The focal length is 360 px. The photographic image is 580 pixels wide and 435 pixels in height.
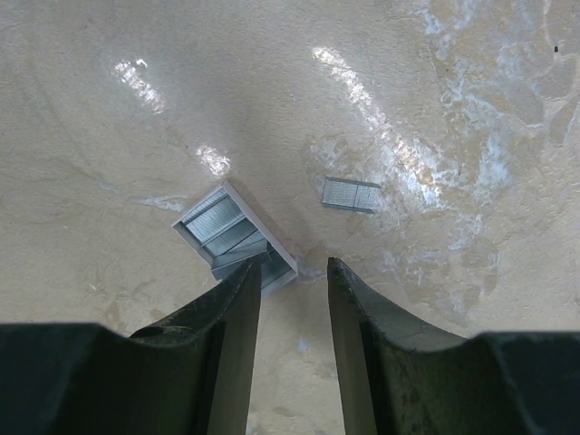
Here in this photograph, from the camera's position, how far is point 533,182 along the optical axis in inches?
6.59

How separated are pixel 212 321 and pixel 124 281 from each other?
0.116 metres

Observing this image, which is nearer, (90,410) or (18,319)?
(90,410)

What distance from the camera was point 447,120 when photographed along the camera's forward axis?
0.156m

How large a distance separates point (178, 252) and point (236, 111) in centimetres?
7.2

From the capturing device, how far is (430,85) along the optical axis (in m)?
0.151

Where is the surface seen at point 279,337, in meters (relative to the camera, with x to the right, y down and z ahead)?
(-0.010, 0.062, 0.192)

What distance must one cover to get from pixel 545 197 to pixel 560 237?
26mm

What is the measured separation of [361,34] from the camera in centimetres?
14.3

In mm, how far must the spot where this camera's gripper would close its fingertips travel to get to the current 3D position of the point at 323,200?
36

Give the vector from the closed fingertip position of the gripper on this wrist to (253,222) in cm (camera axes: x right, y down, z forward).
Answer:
(-1.8, -1.8, 0.9)

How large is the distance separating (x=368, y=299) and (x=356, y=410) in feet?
0.091

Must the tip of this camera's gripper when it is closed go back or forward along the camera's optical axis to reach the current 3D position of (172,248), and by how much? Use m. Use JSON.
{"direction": "forward", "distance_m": 0.022}

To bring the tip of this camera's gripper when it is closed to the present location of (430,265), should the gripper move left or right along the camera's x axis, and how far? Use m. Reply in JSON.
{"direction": "right", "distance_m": 0.069}

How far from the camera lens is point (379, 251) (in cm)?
17.7

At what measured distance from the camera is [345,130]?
0.511 ft

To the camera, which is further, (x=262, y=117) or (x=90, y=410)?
(x=262, y=117)

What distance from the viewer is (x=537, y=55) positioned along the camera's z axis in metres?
0.148

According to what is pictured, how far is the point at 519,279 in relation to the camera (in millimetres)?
186

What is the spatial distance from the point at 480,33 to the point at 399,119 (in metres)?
0.046

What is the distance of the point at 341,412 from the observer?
0.214 metres

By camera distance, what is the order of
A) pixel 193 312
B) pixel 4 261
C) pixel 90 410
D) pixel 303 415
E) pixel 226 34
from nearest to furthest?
pixel 90 410 → pixel 193 312 → pixel 226 34 → pixel 4 261 → pixel 303 415

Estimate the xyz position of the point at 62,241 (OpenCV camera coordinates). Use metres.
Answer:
(-0.112, 0.009, 0.167)

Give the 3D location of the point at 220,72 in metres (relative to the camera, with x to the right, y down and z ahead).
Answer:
(-0.031, -0.062, 0.145)

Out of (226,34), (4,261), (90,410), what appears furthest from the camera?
(4,261)

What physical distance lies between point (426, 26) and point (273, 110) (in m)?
0.070

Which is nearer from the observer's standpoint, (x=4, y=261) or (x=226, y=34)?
(x=226, y=34)
